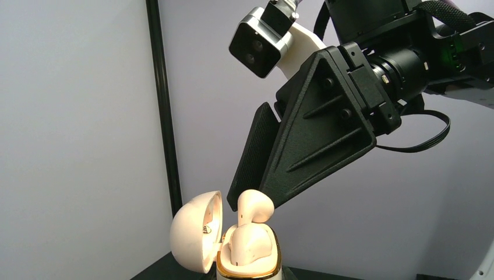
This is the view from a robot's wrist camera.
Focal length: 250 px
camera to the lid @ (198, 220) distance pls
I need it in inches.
3.0 inches

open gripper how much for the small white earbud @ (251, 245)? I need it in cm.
1.3 centimetres

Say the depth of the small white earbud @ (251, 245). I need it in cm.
7.9 centimetres

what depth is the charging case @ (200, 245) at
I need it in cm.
7.4 centimetres

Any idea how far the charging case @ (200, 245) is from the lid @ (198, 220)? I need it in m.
0.007 metres

